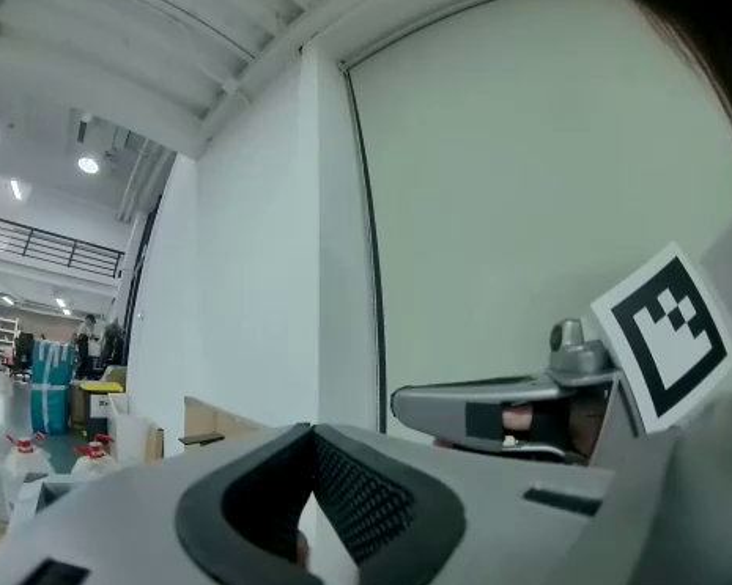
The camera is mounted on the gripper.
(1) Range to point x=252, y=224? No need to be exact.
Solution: 0.77 m from the camera.
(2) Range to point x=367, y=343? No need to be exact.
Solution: 0.61 m from the camera.
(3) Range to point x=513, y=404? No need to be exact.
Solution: 0.11 m from the camera.
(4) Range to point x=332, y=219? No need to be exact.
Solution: 0.58 m from the camera.
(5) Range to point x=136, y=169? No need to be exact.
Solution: 3.64 m from the camera.
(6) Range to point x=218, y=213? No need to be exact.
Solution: 0.98 m from the camera.
